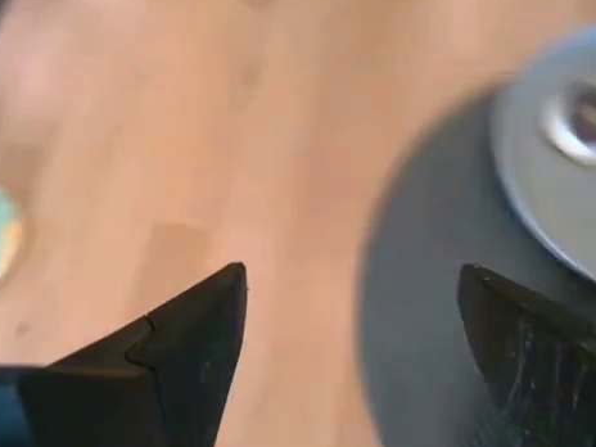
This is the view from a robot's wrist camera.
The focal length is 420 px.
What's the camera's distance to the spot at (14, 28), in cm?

34.4cm.

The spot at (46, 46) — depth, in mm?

335mm.

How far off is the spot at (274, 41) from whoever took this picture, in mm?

318mm.

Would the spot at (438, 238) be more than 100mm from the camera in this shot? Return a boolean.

True

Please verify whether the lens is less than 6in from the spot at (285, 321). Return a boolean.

False

